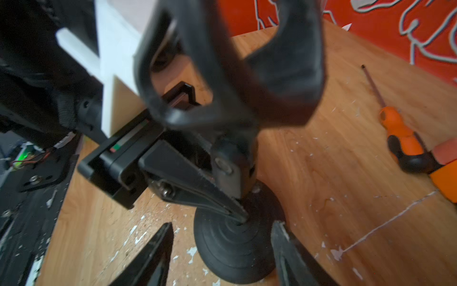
Right now, the orange screwdriver at (403, 143) is 0.272 m from the gripper tips.
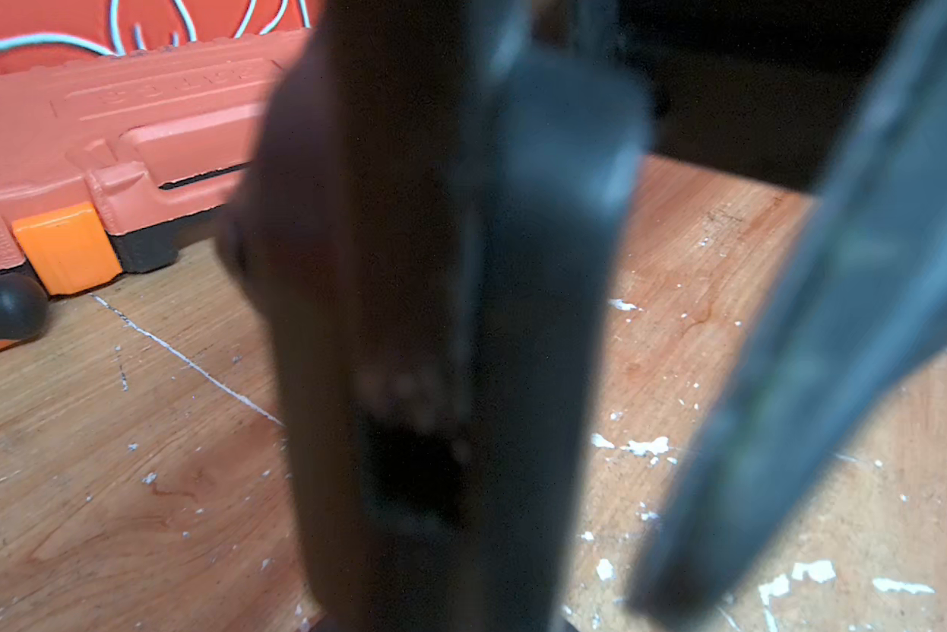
Right now, the orange tool case at (87, 155) is 0.285 m from the gripper tips.
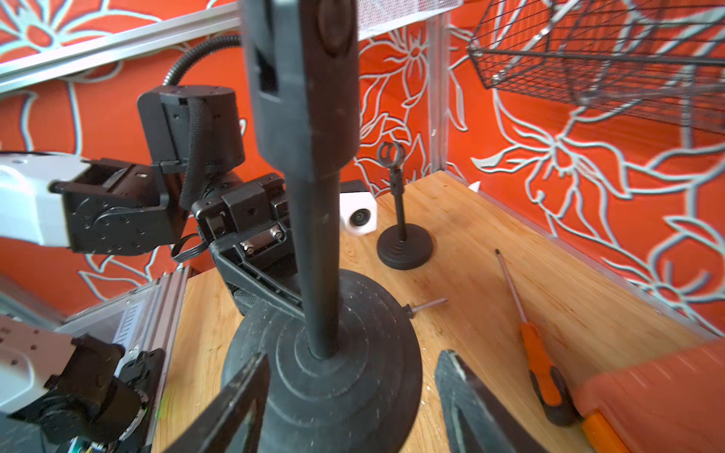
Right now, the small black disc at (404, 255) is 0.417 m from the gripper tips.
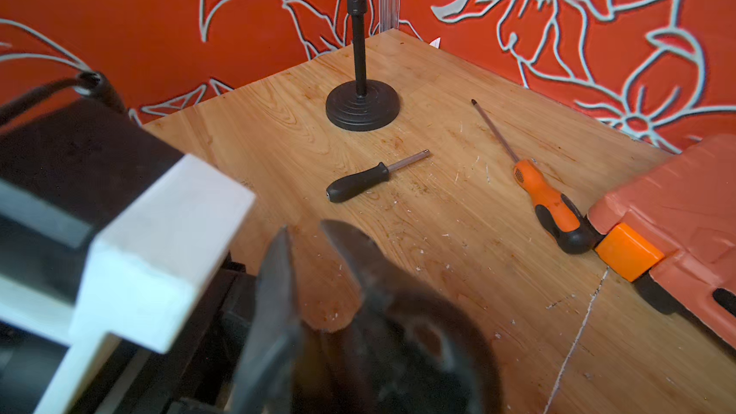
Right now, the orange screwdriver at (560, 218) is 0.256 m from the gripper tips.
